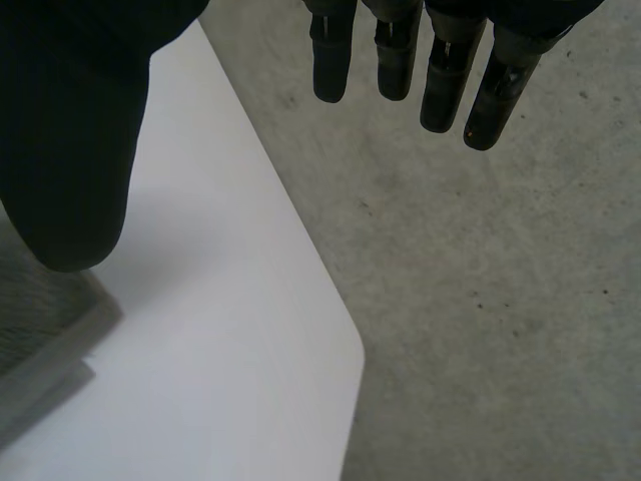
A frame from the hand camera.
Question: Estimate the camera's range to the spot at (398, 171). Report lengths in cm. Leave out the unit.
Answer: 61.9

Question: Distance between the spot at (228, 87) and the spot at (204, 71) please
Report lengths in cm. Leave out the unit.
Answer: 6.1

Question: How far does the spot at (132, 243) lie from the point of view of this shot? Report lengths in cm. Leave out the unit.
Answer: 30.3

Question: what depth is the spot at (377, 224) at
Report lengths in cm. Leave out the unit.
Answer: 65.1

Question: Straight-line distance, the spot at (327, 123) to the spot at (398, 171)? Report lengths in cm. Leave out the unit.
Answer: 13.5

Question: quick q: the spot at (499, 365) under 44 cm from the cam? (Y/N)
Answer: N

